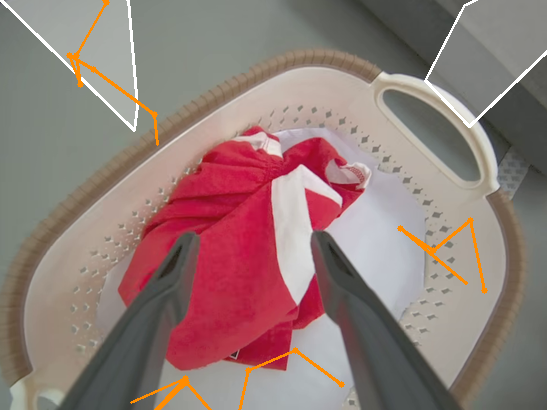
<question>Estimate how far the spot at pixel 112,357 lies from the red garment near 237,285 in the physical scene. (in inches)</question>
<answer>4.5in</answer>
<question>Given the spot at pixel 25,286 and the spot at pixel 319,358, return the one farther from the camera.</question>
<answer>the spot at pixel 319,358</answer>
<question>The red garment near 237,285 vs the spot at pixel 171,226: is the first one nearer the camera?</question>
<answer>yep</answer>
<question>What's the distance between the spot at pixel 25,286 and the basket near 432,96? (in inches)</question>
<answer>10.7in</answer>
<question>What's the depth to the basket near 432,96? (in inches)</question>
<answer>7.6in</answer>
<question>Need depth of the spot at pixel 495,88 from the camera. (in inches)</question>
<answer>13.4in</answer>
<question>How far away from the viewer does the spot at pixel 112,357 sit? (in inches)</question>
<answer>2.2in</answer>
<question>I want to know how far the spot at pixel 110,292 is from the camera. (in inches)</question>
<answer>8.0in</answer>
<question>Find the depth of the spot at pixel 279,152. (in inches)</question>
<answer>8.7in</answer>
